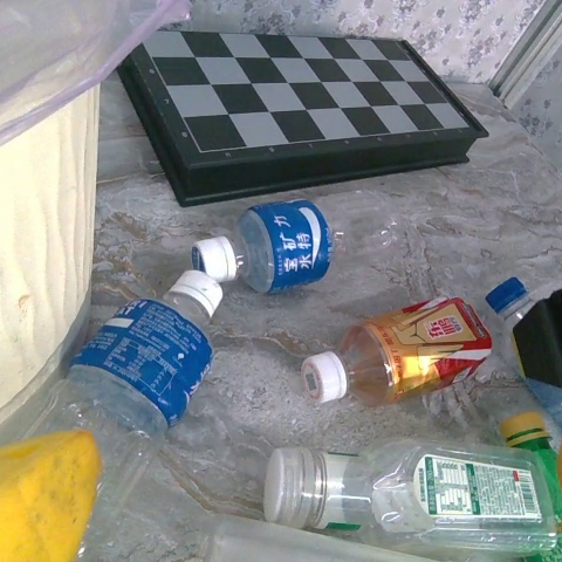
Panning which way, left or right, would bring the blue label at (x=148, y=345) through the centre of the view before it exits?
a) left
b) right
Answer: a)
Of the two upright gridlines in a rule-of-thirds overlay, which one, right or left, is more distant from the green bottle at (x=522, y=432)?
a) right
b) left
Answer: b)
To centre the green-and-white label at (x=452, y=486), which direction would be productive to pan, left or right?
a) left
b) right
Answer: b)
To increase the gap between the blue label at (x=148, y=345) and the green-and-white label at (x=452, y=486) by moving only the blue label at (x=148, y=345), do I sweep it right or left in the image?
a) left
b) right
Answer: a)
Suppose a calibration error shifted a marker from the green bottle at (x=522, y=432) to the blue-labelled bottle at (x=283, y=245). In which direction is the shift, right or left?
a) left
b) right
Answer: a)
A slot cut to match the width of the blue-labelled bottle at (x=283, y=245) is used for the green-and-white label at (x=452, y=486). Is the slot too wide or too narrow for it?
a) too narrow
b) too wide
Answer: b)
